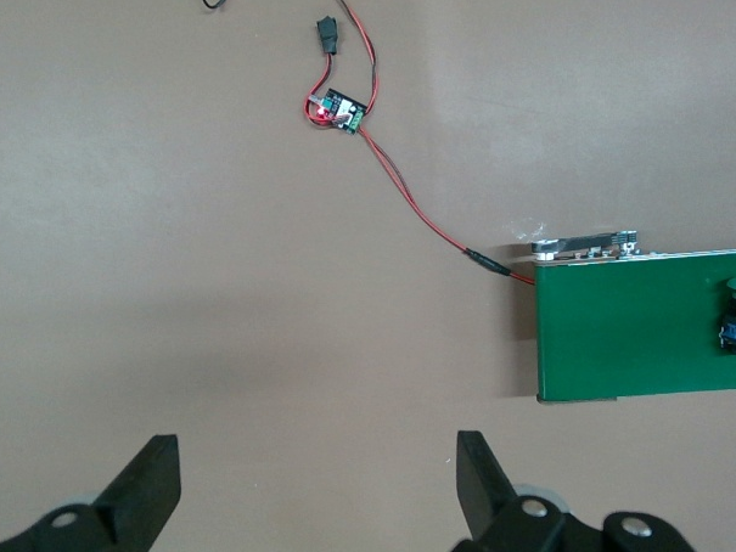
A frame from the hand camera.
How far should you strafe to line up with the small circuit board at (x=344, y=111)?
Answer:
right 0.3 cm
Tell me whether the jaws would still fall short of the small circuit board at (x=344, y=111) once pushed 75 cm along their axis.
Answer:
no
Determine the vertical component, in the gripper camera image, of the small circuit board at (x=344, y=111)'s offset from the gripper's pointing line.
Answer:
up 20.4 cm
